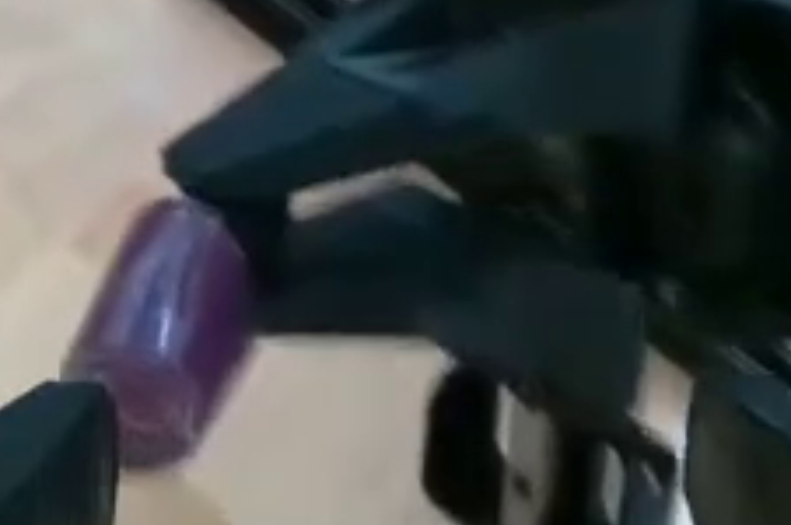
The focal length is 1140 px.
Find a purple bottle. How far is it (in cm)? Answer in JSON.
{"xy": [162, 337], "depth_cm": 12.7}
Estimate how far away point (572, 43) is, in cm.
16.7
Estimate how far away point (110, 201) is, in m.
0.39
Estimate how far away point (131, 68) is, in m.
0.46
